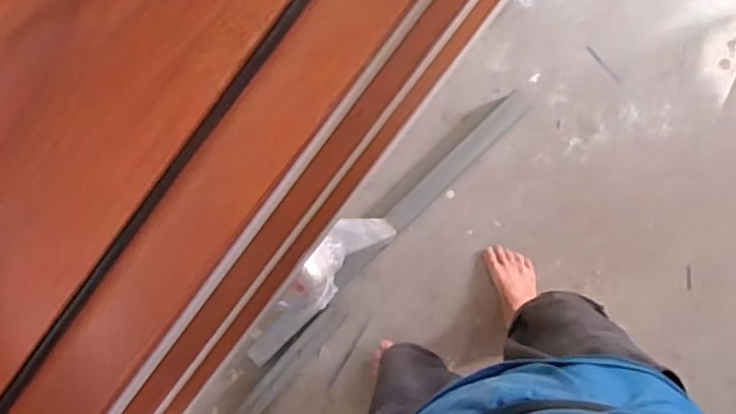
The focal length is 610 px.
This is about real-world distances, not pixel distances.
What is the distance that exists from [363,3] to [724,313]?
3.982 feet

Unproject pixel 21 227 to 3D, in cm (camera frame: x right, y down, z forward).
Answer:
(-16.8, 1.0, 29.5)

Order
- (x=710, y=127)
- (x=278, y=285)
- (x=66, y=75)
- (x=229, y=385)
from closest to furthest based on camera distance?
1. (x=66, y=75)
2. (x=278, y=285)
3. (x=710, y=127)
4. (x=229, y=385)

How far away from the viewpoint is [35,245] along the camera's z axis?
293 mm

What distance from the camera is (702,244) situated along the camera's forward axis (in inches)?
48.34

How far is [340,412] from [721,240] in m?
0.867

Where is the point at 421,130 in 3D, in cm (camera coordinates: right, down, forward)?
(11.3, -16.0, 128.7)

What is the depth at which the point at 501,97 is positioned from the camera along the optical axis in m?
1.268

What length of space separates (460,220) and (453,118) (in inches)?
8.52

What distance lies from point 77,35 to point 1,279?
122mm

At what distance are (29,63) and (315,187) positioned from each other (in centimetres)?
14.9

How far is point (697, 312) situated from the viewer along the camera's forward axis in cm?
123.1

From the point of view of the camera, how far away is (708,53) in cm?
122.4

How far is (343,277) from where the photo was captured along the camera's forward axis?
1.319 m

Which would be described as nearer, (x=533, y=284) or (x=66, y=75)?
(x=66, y=75)

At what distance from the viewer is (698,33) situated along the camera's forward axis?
1223 mm

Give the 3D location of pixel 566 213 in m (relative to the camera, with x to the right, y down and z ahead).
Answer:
(0.416, 0.013, 1.279)

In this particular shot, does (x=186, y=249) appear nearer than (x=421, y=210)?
Yes

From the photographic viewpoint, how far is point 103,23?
0.286m

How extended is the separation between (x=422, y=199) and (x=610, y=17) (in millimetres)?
535

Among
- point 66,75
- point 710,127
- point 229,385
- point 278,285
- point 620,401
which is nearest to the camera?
point 66,75

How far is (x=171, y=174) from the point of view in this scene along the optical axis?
29.0 centimetres
